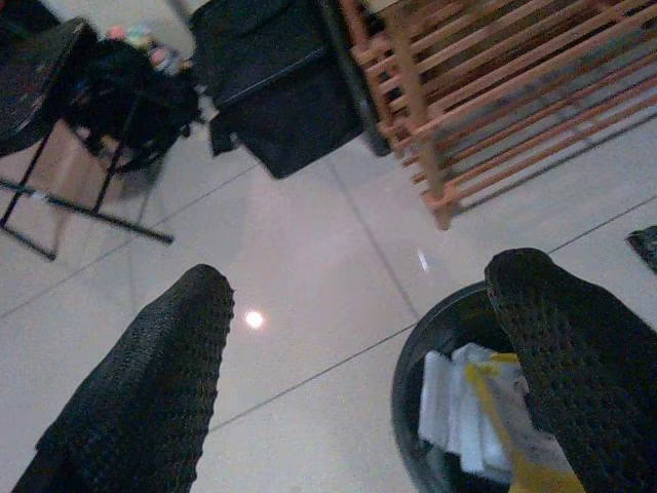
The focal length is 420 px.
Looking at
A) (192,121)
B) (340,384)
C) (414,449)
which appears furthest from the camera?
(192,121)

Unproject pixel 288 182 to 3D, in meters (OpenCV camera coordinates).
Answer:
(-0.097, -0.145, 0.961)

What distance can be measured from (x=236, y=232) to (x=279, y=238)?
110 mm

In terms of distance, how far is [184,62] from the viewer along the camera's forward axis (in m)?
1.162

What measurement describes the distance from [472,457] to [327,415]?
1.009ft

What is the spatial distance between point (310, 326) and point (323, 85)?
46.9cm

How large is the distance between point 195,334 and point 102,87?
3.698 feet

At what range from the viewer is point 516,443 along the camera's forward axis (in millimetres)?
396

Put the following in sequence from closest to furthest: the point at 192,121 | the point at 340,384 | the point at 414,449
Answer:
1. the point at 414,449
2. the point at 340,384
3. the point at 192,121

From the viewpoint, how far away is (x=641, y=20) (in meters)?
0.516

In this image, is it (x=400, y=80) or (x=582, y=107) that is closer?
(x=400, y=80)

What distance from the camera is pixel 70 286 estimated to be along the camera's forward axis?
1.037 meters

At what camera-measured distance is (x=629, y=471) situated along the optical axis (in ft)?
0.207

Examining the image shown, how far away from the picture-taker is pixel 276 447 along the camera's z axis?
2.316 feet

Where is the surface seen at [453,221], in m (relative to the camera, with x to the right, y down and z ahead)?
(0.231, -0.046, 0.793)

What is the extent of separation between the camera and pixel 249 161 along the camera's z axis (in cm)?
102.7

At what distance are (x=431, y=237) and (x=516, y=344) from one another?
0.716 meters

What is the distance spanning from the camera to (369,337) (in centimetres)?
74.6

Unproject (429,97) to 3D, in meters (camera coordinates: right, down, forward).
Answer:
(0.141, -0.214, 0.601)

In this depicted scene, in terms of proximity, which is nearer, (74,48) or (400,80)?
(400,80)

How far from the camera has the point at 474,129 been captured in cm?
83.3

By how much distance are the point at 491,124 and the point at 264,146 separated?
1.541 ft
